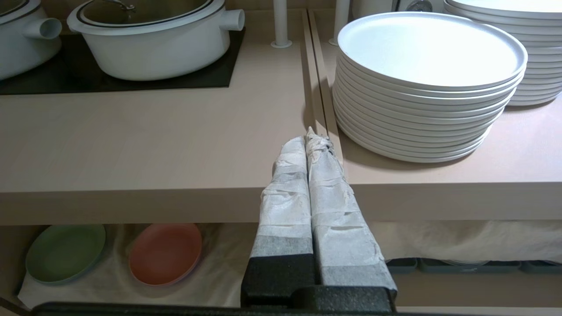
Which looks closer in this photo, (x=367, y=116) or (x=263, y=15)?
(x=367, y=116)

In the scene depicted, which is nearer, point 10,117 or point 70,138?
point 70,138

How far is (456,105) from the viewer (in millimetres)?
318

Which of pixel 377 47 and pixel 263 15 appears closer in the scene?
pixel 377 47

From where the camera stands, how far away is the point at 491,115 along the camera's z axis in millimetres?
346

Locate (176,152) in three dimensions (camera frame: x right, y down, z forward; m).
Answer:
(-0.164, -0.009, 0.435)

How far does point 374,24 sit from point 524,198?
0.335 m

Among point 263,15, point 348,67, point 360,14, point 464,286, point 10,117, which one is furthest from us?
point 263,15

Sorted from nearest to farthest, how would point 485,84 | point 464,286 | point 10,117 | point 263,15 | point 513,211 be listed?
1. point 485,84
2. point 513,211
3. point 10,117
4. point 464,286
5. point 263,15

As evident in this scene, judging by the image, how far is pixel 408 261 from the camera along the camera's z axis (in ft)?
2.440

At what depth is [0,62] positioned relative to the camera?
23.98 inches

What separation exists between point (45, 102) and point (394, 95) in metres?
0.652

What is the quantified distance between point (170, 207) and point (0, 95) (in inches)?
19.68

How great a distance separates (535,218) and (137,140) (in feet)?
2.069

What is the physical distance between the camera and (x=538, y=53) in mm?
411

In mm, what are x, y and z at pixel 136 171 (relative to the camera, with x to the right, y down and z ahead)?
(-213, 18, 409)

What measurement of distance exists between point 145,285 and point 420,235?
2.210 ft

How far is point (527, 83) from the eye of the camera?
444mm

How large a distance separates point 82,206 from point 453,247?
75.0cm

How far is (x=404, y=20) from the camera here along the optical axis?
1.479 feet

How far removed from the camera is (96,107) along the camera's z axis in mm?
540

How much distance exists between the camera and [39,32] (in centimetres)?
62.1

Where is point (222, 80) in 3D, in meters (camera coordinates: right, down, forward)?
(-0.126, -0.164, 0.588)
